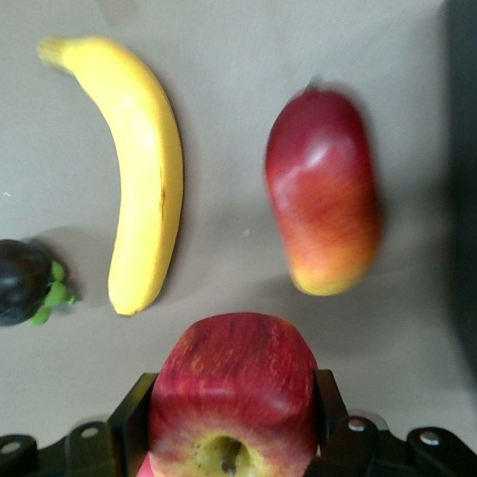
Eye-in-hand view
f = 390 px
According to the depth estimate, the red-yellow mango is 0.20 metres from the camera.
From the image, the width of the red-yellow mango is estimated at 0.06 metres.
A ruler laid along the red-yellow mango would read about 0.12 metres.
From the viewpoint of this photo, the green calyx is 0.29 metres away.
